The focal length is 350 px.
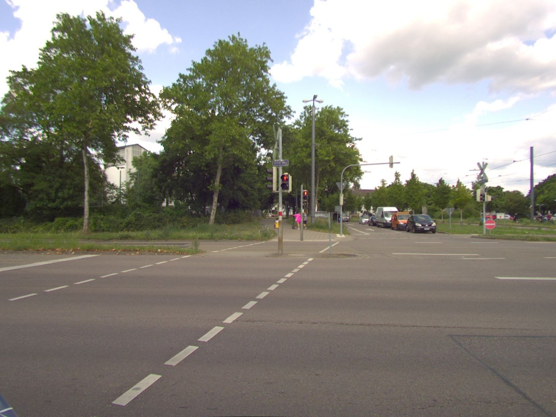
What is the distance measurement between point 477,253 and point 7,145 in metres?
28.4

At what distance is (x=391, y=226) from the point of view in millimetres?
39708

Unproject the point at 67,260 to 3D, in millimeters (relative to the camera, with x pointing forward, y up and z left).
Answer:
(10379, -1581, 6569)

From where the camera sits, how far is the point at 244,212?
3948 centimetres

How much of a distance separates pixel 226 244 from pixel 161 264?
8.79 metres

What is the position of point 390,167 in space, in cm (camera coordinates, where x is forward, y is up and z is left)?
(2656, 296, -833)

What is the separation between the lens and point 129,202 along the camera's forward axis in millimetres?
32279

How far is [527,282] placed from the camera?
24.8 feet

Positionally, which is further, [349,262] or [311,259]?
[311,259]

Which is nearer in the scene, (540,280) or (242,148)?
(540,280)

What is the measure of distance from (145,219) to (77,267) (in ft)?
61.6

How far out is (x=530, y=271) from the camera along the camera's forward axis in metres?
8.89

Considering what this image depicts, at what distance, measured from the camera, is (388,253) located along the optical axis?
13.2m

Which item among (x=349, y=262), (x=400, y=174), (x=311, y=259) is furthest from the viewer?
(x=400, y=174)

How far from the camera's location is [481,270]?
354 inches

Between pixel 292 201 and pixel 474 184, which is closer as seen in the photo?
pixel 474 184

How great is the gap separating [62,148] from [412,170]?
3816 centimetres

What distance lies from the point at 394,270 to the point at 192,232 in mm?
17124

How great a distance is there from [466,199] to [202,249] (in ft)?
156

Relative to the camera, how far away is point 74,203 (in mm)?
25583

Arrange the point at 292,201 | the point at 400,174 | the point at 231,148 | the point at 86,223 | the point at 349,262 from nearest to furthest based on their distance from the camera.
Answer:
the point at 349,262, the point at 231,148, the point at 86,223, the point at 400,174, the point at 292,201

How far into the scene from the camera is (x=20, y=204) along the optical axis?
2920 centimetres

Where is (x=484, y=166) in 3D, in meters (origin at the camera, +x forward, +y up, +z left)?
(26.12, 2.92, -14.82)
